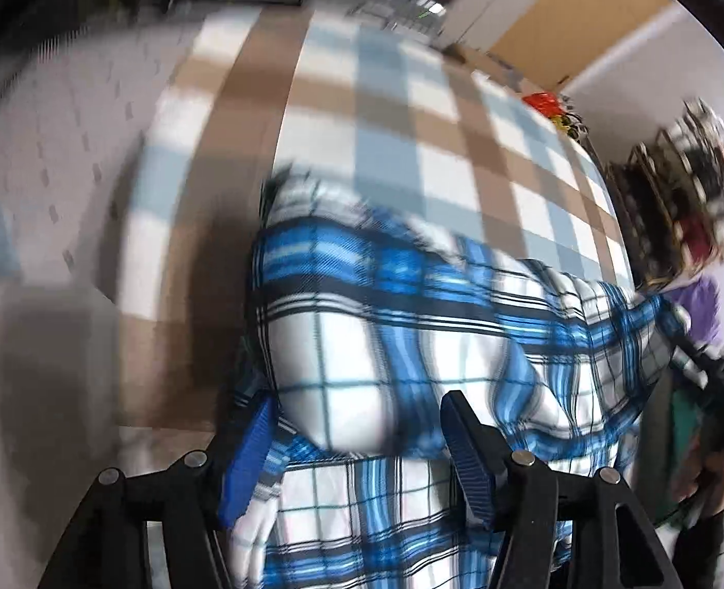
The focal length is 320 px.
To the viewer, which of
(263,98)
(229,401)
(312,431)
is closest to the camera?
(312,431)

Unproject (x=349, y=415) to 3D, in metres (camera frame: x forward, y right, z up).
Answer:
(0.109, -0.004, -0.043)

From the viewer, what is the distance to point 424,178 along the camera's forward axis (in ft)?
0.778

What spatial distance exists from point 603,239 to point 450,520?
1.336ft

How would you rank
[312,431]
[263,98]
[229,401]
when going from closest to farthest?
[312,431]
[229,401]
[263,98]

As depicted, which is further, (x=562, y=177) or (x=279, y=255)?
(x=562, y=177)

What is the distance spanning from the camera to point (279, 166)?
0.642 feet

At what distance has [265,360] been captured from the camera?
0.372ft

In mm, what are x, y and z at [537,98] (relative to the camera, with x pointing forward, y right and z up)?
(1242, 905, 1038)

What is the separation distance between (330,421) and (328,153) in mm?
181

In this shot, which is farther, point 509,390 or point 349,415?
point 509,390

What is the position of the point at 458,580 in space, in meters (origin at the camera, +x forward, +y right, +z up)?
(0.142, 0.068, -0.192)

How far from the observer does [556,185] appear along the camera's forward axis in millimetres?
323

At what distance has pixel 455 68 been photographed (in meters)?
0.320

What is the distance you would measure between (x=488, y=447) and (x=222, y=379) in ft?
0.423

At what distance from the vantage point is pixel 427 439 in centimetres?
12.1

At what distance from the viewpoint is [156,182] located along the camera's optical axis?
0.159m

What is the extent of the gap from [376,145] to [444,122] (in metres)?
0.096

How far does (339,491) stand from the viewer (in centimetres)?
14.2

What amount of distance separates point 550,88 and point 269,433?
2.366 meters

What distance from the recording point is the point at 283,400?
4.30 inches

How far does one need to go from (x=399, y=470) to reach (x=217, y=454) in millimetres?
116
